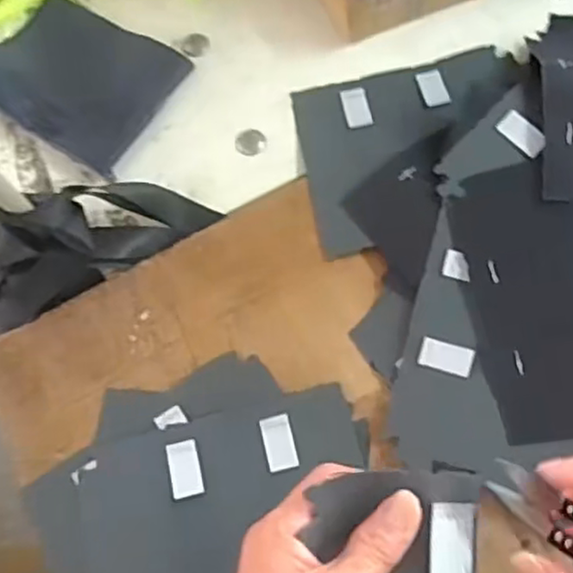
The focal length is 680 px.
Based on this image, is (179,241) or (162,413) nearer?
(162,413)

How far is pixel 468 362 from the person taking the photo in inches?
18.43

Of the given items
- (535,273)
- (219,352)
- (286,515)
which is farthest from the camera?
(219,352)

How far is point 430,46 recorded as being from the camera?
602mm

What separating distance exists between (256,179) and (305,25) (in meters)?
0.169

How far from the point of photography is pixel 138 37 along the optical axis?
0.634 meters

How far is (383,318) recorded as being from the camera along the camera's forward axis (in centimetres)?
50.5

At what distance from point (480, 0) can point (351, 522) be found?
524 mm

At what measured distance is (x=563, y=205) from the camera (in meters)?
0.472

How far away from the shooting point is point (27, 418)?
20.65 inches

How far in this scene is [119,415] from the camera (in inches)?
20.40

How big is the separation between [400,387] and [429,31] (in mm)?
340

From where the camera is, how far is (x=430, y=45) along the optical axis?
1.977ft

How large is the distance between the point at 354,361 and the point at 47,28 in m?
0.433

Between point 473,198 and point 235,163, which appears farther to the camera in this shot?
point 235,163

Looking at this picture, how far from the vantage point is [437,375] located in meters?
0.472

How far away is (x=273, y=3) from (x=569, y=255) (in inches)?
14.65

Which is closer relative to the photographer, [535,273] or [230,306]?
[535,273]

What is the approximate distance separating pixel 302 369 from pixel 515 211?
19.6 centimetres

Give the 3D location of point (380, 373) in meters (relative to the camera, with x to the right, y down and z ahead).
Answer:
(0.071, 0.064, 0.496)

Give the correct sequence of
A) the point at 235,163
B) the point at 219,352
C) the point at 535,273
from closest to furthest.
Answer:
the point at 535,273 → the point at 219,352 → the point at 235,163

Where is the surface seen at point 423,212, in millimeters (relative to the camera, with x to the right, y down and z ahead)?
(107, -57, 511)

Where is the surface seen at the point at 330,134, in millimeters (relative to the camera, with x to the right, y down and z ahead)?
(40, -131, 575)
